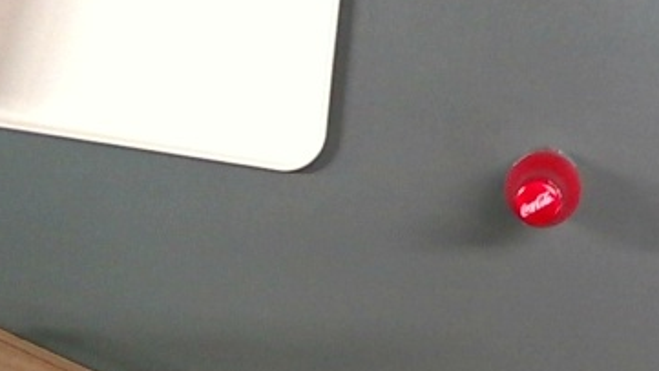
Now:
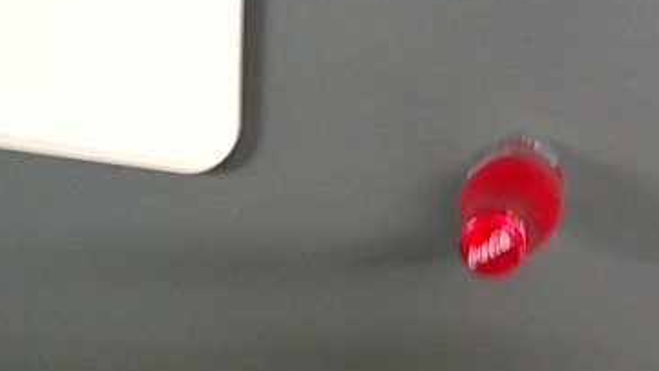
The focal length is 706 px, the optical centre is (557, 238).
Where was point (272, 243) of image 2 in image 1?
[345, 230]
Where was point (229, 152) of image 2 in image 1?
[316, 155]
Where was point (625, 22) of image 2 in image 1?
[628, 62]
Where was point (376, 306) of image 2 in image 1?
[425, 282]
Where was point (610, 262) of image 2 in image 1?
[614, 249]
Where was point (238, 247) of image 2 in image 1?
[316, 232]
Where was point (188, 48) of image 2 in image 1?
[290, 74]
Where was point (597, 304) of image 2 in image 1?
[604, 284]
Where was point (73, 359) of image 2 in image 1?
[174, 323]
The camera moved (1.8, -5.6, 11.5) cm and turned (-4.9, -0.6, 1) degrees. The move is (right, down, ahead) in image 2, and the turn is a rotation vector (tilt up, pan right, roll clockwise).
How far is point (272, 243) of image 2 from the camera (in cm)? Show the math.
Match in image 1: (345, 230)
Lens distortion: small
With the camera's turn undone = (345, 230) rotated by (4.9, 0.6, -1) degrees = (351, 173)
Parallax in x = 351 - 272 = 79 px
Pixels from centre = 351 - 557 = -206 px
Depth = (focal length * move right - pixels from centre * move ahead) / parallax = (706 * 1.8 - (-206) * 11.5) / 79 = (1270.8 - (-2369)) / 79 = 3639.8 / 79 = 46.1 cm
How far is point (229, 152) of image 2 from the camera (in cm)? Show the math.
Match in image 1: (316, 155)
Lens distortion: small
With the camera's turn undone = (316, 155) rotated by (4.9, 0.6, -1) degrees = (319, 98)
Parallax in x = 319 - 229 = 90 px
Pixels from centre = 319 - 557 = -238 px
Depth = (focal length * move right - pixels from centre * move ahead) / parallax = (706 * 1.8 - (-238) * 11.5) / 90 = (1270.8 - (-2737)) / 90 = 4007.8 / 90 = 44.5 cm
